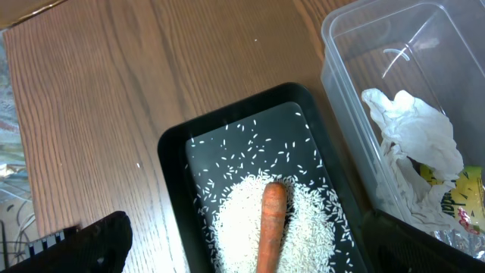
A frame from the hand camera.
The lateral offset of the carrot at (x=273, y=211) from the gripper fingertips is 3.2 cm to the right.
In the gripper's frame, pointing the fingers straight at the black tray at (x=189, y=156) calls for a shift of 7.0 cm to the left and 9.1 cm down.
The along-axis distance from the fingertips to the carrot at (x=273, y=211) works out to 13.2 cm.
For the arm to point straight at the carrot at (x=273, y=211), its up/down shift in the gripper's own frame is 11.7 cm down.
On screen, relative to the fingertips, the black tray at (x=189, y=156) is higher.
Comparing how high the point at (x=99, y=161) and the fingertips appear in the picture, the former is higher.
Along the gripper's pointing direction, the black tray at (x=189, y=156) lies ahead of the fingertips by 20.4 cm.
